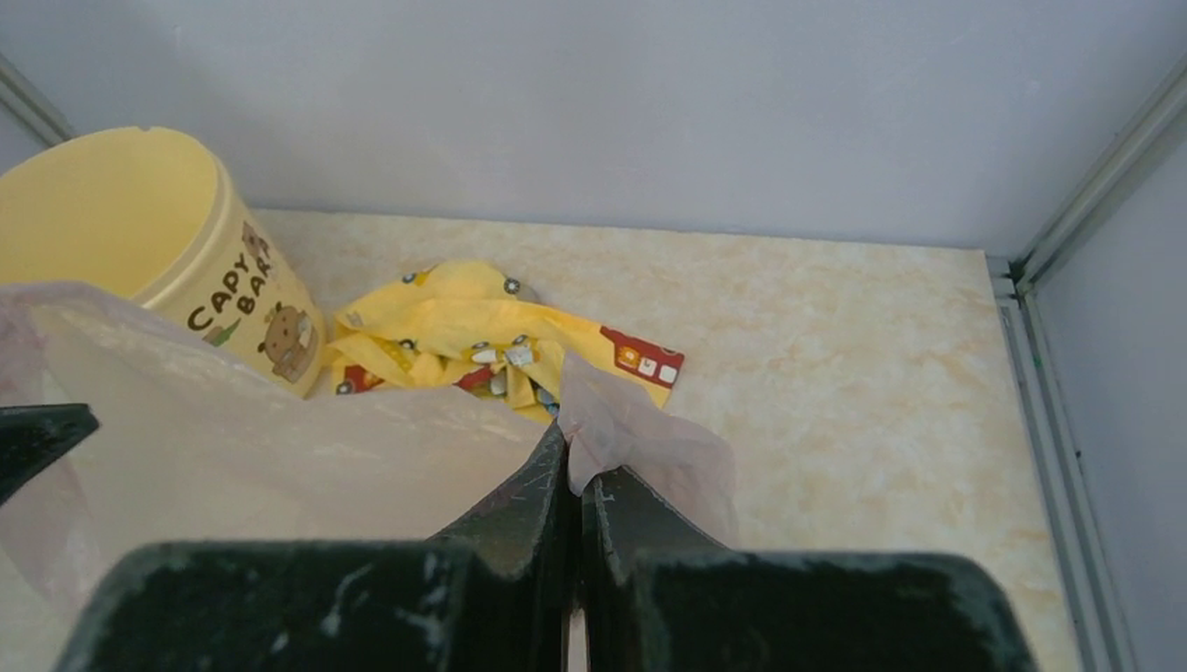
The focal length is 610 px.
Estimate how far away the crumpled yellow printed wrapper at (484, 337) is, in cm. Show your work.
Physical size ~ 39.7 cm
Opposite edges: (335, 317), (682, 364)
Apparent size = sqrt((682 - 335)**2 + (364 - 317)**2) = 350 px
Depth = focal length * physical size / apparent size = 610 * 39.7 / 350 = 69.2 cm
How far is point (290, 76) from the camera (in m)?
0.648
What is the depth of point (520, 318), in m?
0.663
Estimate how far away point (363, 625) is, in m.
0.030
